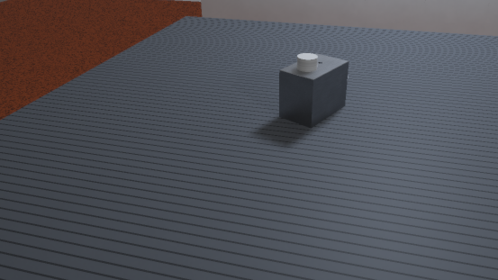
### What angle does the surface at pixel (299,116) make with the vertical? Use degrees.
0°

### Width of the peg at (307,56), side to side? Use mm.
22mm

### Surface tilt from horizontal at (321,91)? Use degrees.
90°

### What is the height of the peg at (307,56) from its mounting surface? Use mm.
14mm

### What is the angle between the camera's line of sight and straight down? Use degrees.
60°

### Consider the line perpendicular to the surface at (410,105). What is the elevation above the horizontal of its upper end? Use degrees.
90°

